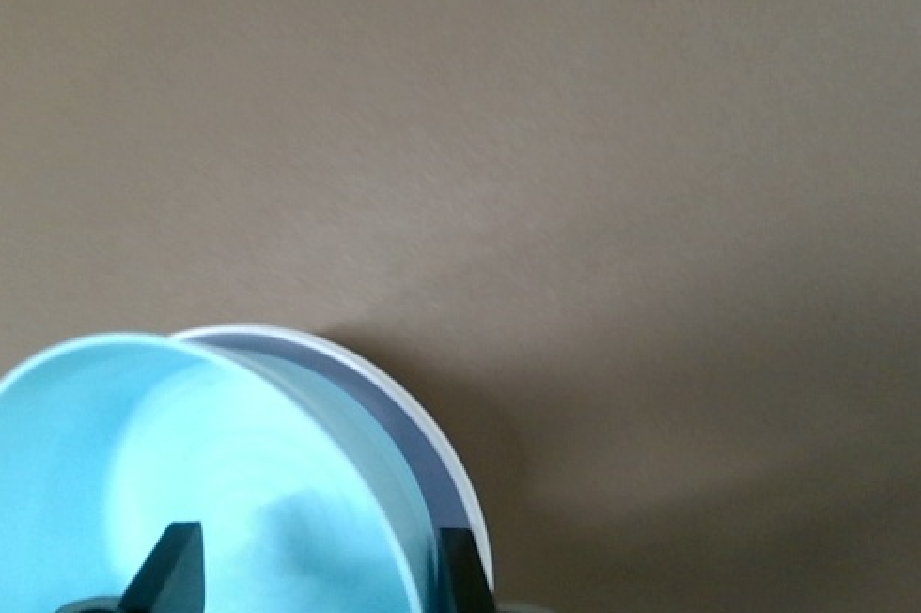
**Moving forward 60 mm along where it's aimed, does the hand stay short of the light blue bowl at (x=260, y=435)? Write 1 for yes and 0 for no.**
0

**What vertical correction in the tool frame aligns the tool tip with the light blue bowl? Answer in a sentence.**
According to the wrist camera, the light blue bowl sits relative to the claw's center line at 21 mm up.

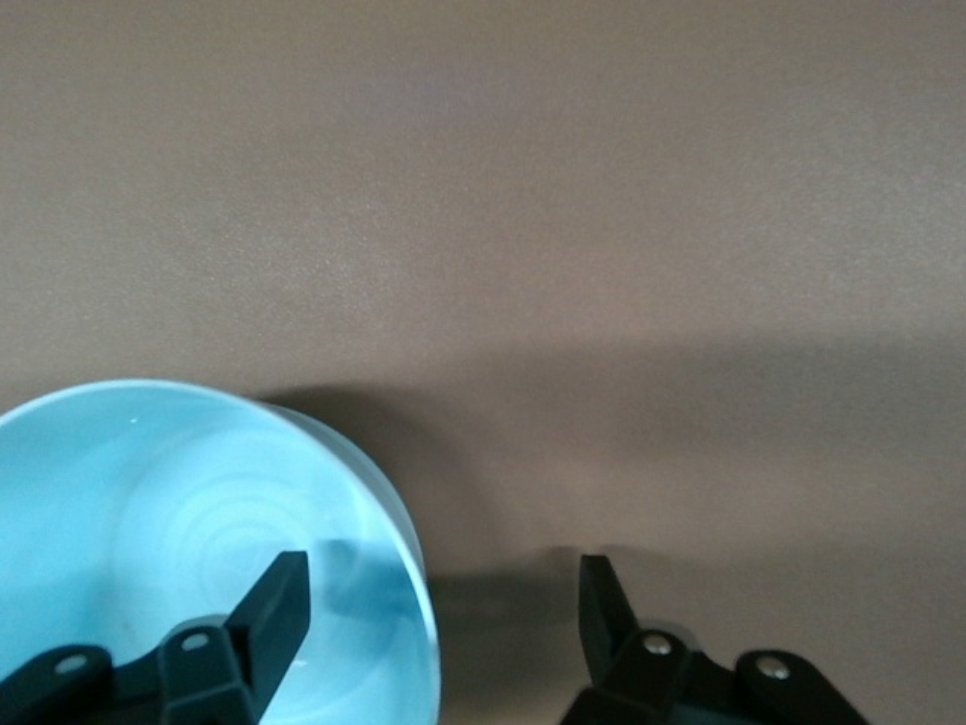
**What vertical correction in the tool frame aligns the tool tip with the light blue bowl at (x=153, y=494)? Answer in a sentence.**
According to the wrist camera, the light blue bowl sits relative to the claw's center line at 26 mm up.

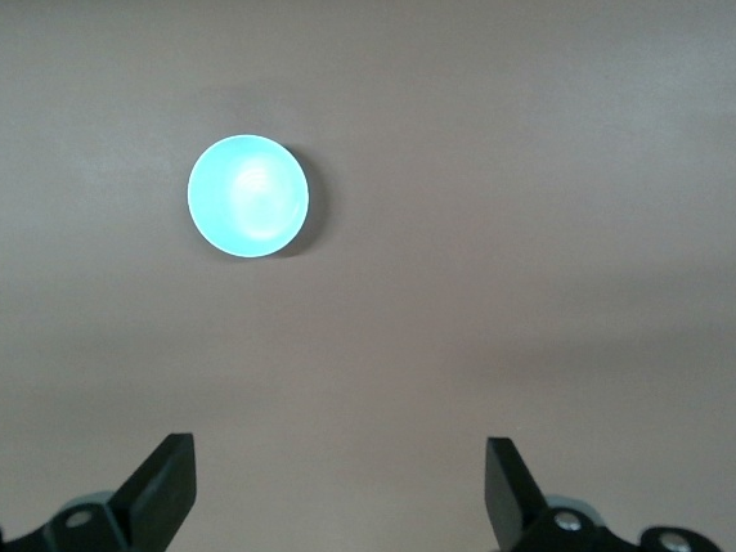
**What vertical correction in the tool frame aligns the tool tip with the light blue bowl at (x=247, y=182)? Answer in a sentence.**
According to the wrist camera, the light blue bowl sits relative to the claw's center line at 106 mm up.

